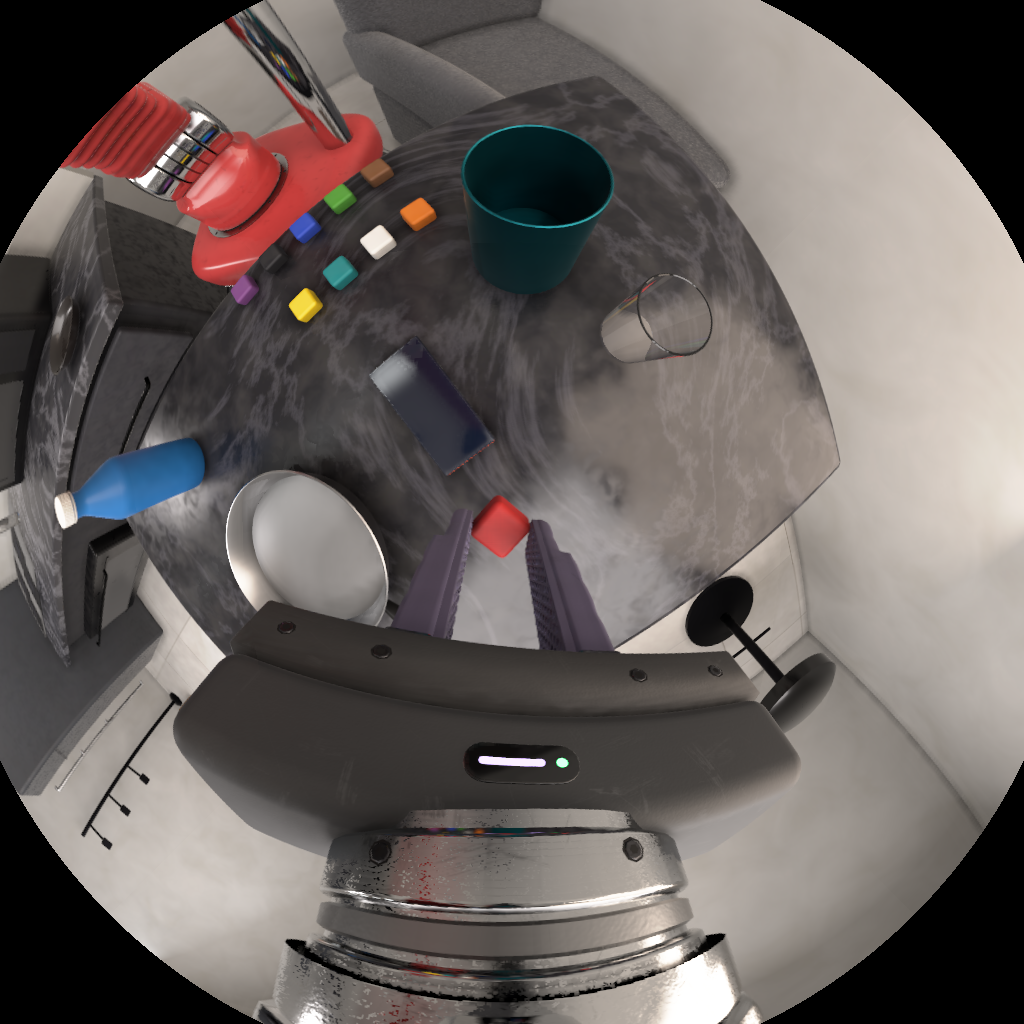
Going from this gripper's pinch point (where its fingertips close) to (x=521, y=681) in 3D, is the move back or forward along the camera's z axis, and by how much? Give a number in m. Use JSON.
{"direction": "back", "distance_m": 0.142}

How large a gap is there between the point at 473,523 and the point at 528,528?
0.033m

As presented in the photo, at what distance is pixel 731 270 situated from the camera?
27.7 centimetres

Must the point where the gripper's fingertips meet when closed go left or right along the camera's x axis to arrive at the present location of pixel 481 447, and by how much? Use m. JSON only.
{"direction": "left", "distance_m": 0.022}

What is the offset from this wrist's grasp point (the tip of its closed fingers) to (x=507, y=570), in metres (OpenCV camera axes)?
(0.002, 0.053, 0.173)

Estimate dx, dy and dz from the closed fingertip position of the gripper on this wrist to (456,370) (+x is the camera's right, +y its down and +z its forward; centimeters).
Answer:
(-4.7, -15.1, 10.5)

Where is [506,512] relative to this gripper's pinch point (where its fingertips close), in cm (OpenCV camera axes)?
(0.4, -1.2, -1.1)

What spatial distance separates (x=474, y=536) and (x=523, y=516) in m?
0.032

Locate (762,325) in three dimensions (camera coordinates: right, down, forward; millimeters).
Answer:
(308, -229, 298)

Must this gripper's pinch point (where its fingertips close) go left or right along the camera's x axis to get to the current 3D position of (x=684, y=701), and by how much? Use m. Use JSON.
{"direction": "right", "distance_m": 0.046}

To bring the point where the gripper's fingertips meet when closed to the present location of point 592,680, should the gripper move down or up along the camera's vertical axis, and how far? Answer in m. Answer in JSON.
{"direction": "down", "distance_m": 0.025}

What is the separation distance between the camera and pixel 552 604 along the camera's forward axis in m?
0.120

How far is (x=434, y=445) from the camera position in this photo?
32.7cm

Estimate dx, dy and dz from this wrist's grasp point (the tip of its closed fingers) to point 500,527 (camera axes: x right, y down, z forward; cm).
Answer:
(0.1, -0.4, -0.8)

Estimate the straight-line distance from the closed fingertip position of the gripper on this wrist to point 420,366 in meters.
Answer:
0.196

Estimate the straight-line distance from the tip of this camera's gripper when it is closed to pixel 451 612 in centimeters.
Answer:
10.3

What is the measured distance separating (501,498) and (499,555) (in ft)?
0.113

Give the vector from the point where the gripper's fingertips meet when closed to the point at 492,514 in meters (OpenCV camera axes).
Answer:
(-0.004, -0.011, -0.011)

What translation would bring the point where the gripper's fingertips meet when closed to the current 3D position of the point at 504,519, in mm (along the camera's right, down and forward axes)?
(3, -8, -10)

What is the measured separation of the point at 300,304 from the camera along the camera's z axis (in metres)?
0.260
